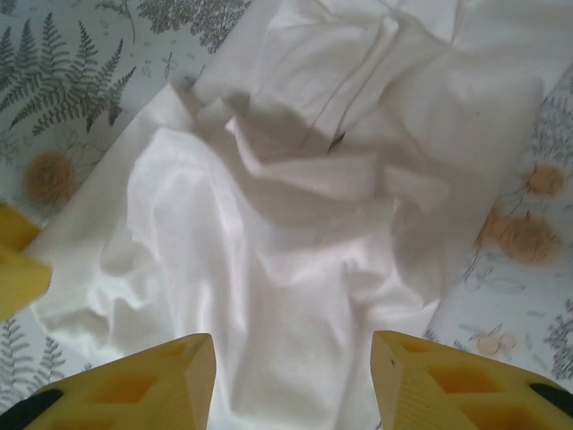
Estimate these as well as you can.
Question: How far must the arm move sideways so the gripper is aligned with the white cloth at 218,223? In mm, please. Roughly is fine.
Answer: 38 to the left

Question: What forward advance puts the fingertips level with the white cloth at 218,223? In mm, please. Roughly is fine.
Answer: 98

